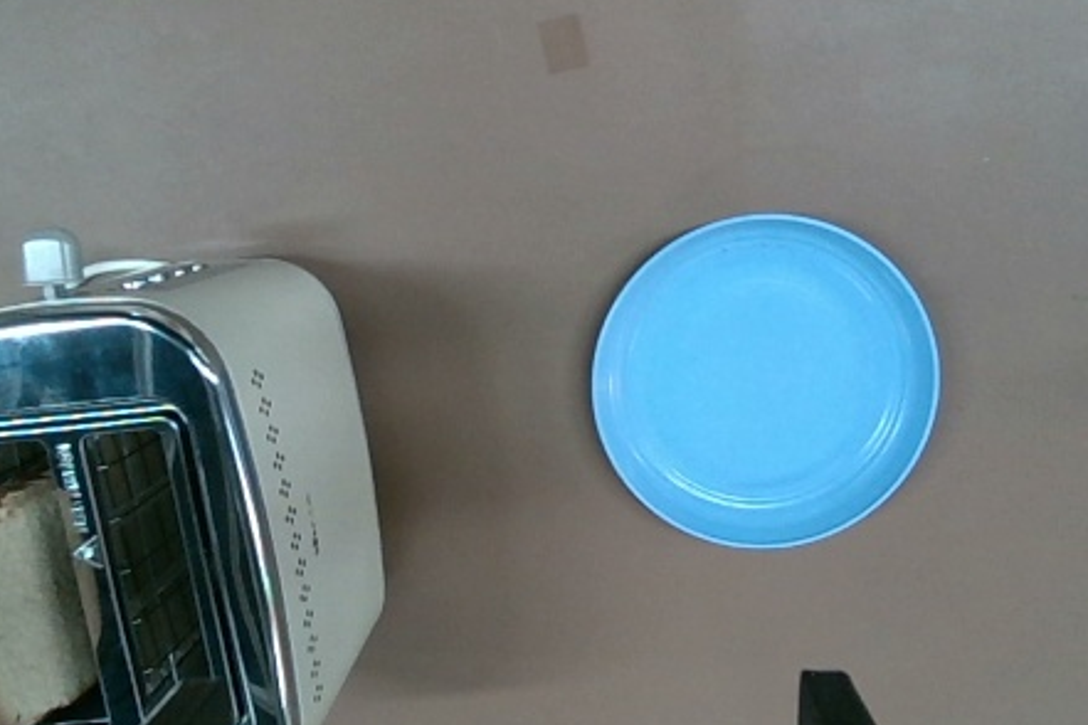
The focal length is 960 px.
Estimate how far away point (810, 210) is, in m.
0.555
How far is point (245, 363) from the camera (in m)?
0.425
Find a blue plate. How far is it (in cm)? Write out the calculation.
Pixel: (763, 371)
Endpoints: (593, 380), (938, 380)
Size in pixels = 938 − 593 = 345 px
Real size ≈ 20.0 cm
Distance from the camera = focal length × real size / size in pixels = 960 × 20.0 / 345 = 55.7 cm
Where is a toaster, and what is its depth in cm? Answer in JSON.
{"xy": [176, 393], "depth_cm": 39.8}
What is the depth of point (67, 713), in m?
0.436
